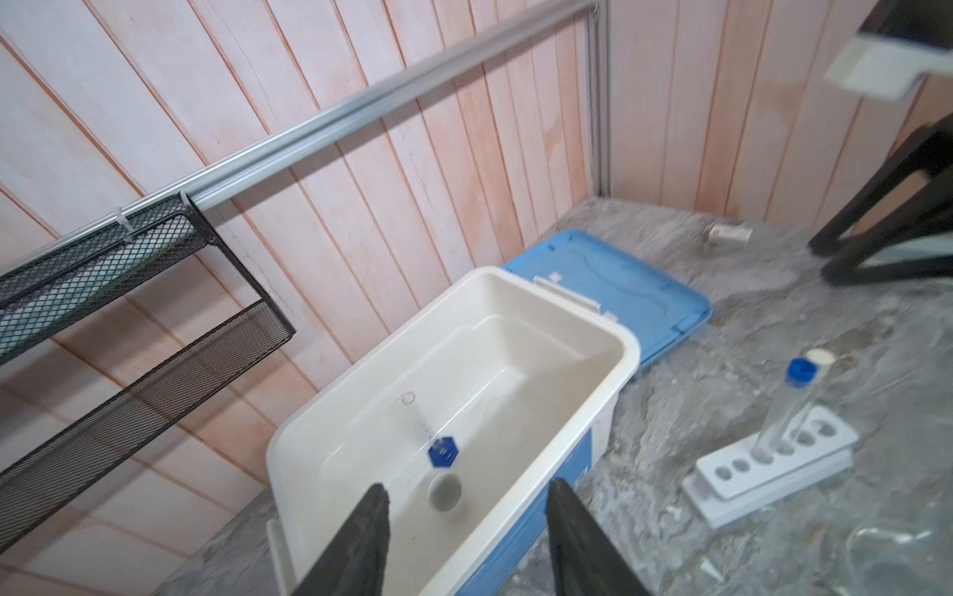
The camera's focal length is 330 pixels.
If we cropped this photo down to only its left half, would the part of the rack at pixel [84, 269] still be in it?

Yes.

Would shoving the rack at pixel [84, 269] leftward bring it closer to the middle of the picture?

No.

